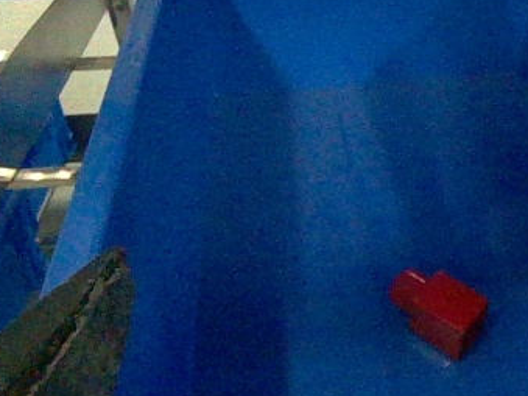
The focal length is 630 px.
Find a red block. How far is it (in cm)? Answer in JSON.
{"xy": [443, 309], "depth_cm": 37.5}
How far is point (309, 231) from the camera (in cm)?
47.6
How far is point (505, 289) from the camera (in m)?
0.43
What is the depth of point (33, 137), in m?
0.64
